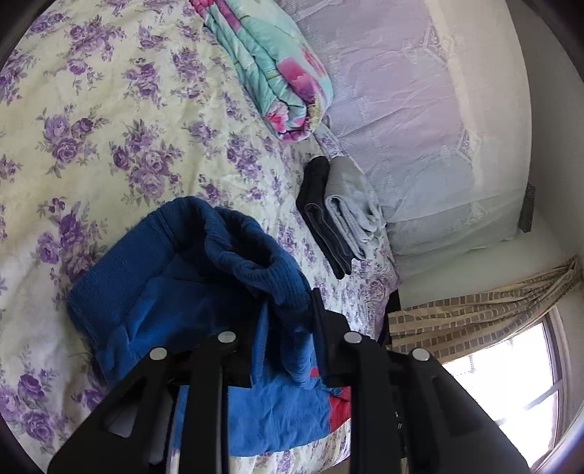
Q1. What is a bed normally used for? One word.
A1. Sleeping

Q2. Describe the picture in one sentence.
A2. A black gripper is over a bed with a purple floral cover, where crumpled blue cloth and several folded fabrics are lying.

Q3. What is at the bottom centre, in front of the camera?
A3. It is the robot's black gripper.

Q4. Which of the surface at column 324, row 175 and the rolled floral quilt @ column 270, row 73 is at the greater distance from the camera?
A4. The surface at column 324, row 175

